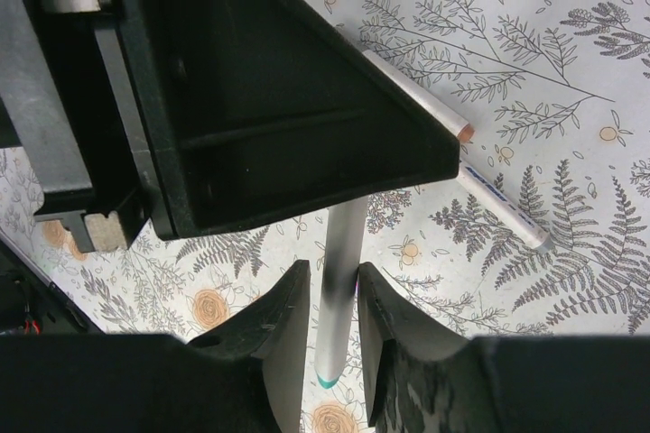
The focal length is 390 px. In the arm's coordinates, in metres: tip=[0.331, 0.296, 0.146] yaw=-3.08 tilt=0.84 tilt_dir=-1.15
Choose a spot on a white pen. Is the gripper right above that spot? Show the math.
White pen: at (347, 218)
Going straight down, the gripper lands at: (333, 268)
Offset right in the picture ≈ 0.009 m
Offset up in the picture ≈ 0.020 m
Picture right, in the arm's axes = (cos(yaw), sin(yaw)) = (cos(-3.08), sin(-3.08)) = (-0.998, -0.062)
Picture up, in the arm's axes = (-sin(yaw), cos(yaw)) = (0.062, -0.998)
Move = offset right × picture right + offset up × picture up = 0.009 × (-0.998, -0.062) + 0.020 × (0.062, -0.998) = (-0.008, -0.021) m
Target = tip + move = (0.331, 0.296) + (-0.008, -0.021) = (0.323, 0.275) m
Distance to move = √((-0.008)² + (-0.021)²) = 0.022 m
Lined up (within 0.02 m)? 0.022 ≥ 0.02, so no
